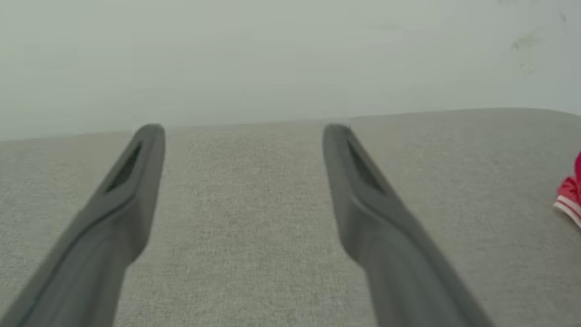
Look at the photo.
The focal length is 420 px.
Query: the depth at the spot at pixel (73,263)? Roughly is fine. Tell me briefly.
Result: 7 cm from the camera.
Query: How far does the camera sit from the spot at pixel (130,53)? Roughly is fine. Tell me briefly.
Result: Roughly 66 cm from the viewpoint.
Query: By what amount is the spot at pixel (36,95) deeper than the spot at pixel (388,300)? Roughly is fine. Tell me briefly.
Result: Roughly 62 cm.
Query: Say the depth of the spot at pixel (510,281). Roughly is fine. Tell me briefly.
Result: Around 28 cm.
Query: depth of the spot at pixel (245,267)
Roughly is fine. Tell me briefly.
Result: Roughly 29 cm.
